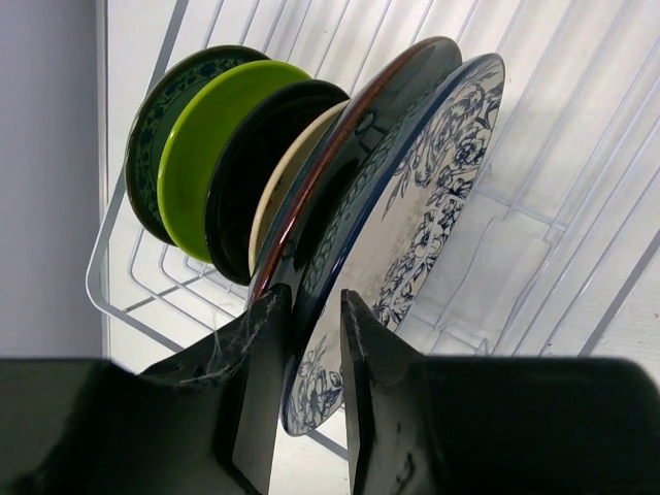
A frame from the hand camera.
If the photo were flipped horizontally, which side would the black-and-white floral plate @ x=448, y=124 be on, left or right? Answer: left
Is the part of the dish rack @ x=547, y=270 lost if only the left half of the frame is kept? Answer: yes
